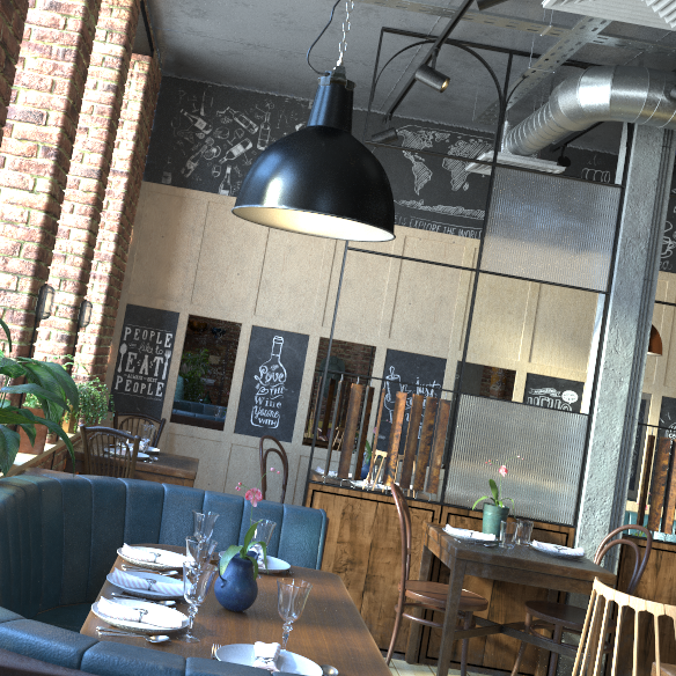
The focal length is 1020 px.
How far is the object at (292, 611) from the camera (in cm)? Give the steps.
Opposite edges: (285, 578), (285, 649)
Real span ≈ 18.4 cm
Span in pixels = 649 - 578 = 71 px
Distance = focal length * real span / span in pixels = 1020 * 18.4 / 71 = 264.3 cm
